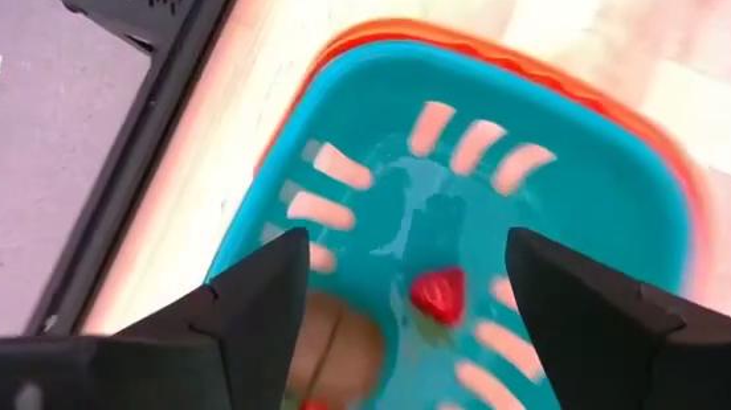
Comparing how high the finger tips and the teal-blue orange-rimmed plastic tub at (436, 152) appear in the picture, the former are lower.
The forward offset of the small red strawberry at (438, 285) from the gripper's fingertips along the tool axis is 3.8 inches.
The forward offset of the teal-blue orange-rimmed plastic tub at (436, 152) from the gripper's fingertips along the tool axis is 5.5 inches.
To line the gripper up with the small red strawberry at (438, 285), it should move 1.0 inches to the right and 3.0 inches down.
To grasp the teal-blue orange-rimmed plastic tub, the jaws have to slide right.
